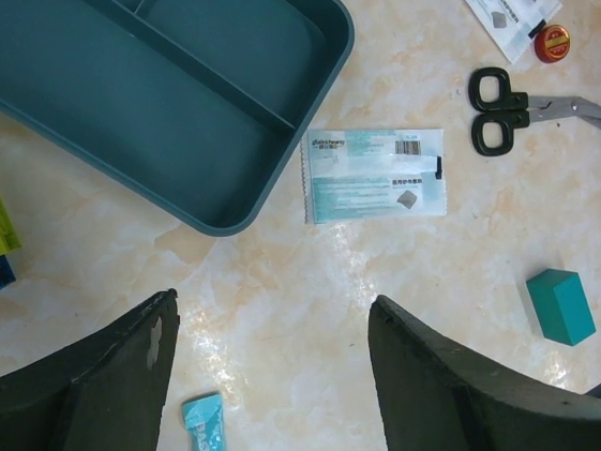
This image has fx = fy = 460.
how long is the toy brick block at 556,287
approx. 57 mm
